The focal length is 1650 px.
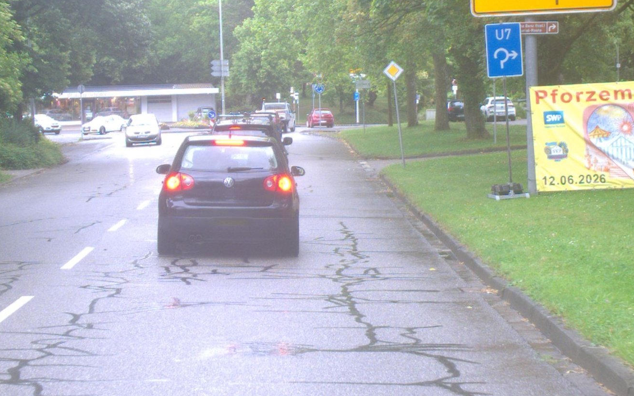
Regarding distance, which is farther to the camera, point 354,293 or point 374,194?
point 374,194

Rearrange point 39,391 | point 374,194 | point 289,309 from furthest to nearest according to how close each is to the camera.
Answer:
point 374,194 → point 289,309 → point 39,391

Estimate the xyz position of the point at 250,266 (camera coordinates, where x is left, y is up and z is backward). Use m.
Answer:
(0.75, -0.77, -18.74)

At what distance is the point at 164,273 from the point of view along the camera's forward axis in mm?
17896

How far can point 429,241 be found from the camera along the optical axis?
901 inches

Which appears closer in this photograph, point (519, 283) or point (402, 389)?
point (402, 389)

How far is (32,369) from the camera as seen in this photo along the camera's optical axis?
11.0 meters

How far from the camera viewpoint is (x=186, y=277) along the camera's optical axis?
682 inches

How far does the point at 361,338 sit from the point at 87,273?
5.79m

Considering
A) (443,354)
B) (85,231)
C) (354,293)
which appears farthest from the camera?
(85,231)

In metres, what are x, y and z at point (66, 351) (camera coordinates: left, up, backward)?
(1.77, -1.08, -11.63)

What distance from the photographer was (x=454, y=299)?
50.4 ft

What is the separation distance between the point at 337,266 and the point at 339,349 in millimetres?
6843

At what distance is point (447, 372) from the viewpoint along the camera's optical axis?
35.6 feet

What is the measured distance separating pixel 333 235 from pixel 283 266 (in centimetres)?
468

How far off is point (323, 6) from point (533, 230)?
51096mm

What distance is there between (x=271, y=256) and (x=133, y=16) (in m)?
44.4

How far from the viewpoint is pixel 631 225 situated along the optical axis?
67.9 ft

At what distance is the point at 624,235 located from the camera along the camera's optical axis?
1922cm

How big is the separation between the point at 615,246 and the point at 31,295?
6.24 metres

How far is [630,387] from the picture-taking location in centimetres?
977

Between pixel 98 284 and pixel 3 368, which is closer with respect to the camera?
pixel 3 368

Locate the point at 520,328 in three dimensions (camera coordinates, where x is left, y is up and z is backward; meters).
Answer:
(-1.63, -1.04, -13.24)
